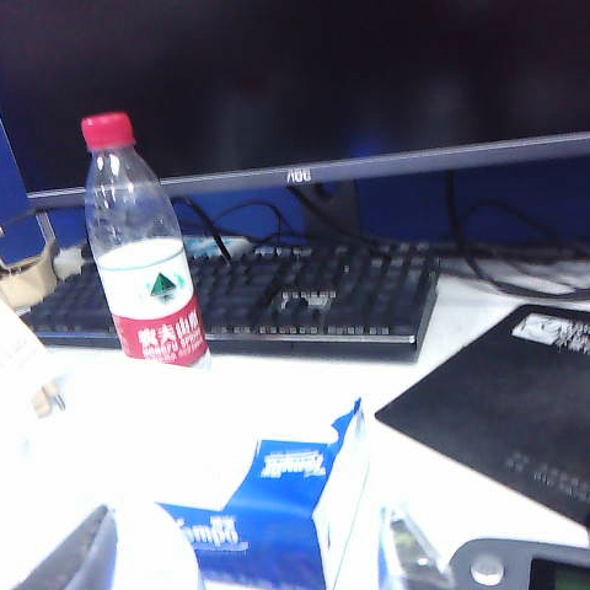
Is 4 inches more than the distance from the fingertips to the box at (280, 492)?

No

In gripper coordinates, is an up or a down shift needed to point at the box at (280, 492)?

Down

